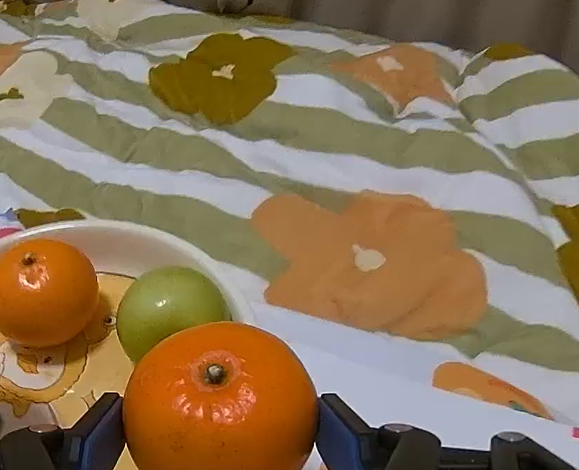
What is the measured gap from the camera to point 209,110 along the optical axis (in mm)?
815

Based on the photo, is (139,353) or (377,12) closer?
(139,353)

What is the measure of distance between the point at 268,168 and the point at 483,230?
29.6cm

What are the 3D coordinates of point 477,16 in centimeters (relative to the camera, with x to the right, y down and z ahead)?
(44.6, -50.5, 107.5)

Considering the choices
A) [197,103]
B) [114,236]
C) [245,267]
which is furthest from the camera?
[197,103]

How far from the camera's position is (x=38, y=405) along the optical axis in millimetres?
230

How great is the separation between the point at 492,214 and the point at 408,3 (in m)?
0.71

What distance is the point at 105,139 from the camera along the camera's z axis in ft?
2.48

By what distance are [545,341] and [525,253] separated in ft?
0.40

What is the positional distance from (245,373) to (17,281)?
16.8cm

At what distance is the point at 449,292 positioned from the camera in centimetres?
54.5

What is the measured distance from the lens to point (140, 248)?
0.958 feet

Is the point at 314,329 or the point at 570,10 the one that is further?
the point at 570,10

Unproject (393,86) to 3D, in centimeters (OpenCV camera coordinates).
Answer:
(19.1, -26.8, 90.3)

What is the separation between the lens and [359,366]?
0.28 m

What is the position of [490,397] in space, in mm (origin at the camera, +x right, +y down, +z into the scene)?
(120, 91, 279)

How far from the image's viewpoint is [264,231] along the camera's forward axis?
60.3 cm

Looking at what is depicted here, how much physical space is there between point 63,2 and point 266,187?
1.04 meters

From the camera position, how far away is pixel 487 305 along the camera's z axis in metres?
0.54

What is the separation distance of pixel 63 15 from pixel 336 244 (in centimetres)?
107.6

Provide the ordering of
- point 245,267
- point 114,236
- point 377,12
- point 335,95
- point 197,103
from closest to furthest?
point 114,236
point 245,267
point 335,95
point 197,103
point 377,12

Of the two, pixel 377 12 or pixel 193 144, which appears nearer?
pixel 193 144

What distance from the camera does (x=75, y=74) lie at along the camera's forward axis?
882 mm
